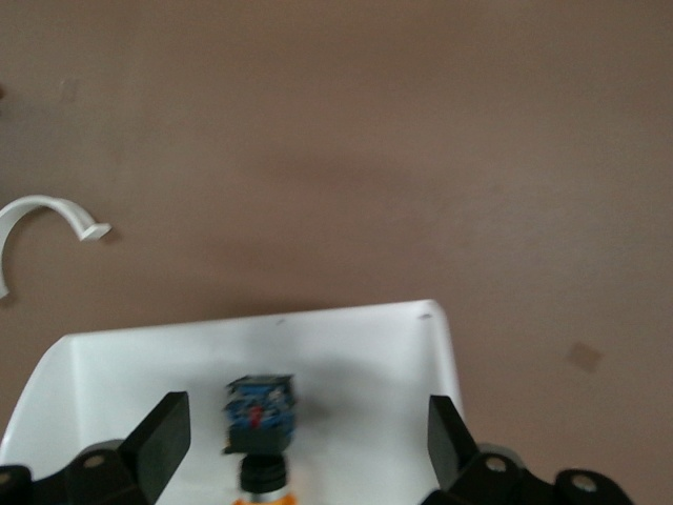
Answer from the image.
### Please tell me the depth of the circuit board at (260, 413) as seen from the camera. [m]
The circuit board at (260, 413) sits about 0.246 meters away.

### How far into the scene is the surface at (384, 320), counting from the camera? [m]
About 0.254 meters from the camera.

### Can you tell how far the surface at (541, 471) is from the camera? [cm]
Roughly 42.8 centimeters.

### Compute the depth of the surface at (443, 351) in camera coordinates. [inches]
The camera is 9.6 inches from the surface at (443, 351).

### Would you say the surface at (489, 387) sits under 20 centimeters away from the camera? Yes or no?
no

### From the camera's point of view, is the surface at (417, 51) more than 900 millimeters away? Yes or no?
no

